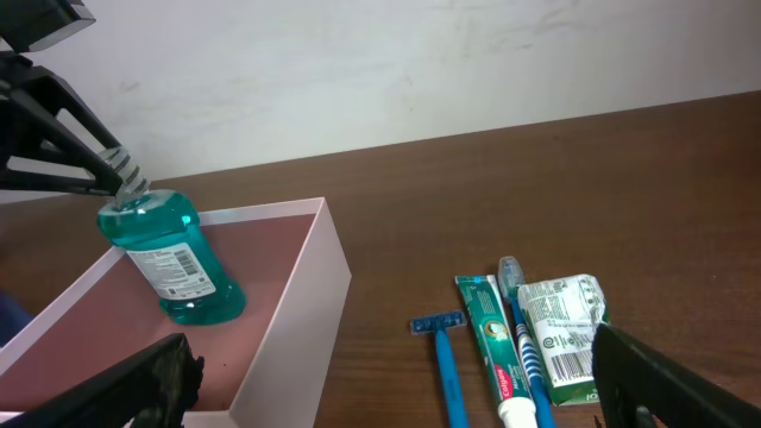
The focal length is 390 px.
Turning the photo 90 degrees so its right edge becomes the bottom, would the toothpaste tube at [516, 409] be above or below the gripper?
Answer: Below.
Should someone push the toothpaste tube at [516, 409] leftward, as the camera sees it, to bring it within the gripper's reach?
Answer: Yes.
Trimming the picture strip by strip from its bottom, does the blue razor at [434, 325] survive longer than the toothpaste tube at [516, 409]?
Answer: Yes.
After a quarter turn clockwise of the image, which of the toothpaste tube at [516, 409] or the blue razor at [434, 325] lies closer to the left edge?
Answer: The toothpaste tube.
